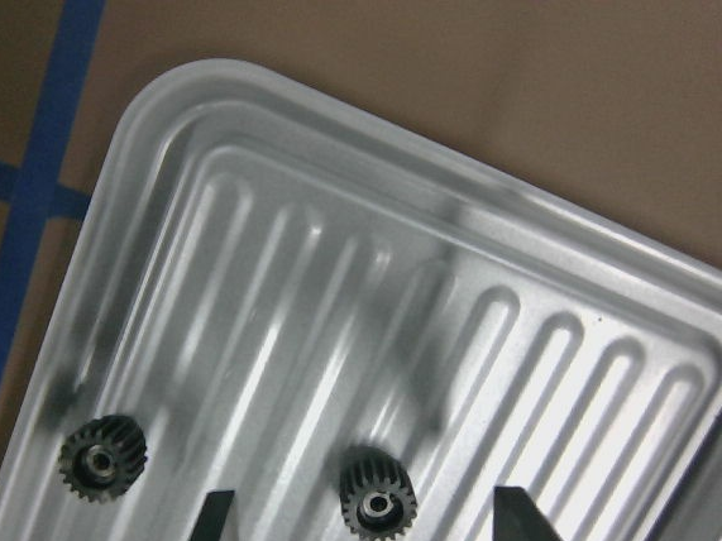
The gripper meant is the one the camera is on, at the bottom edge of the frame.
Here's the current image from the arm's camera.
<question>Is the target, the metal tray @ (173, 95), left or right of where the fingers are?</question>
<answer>left</answer>
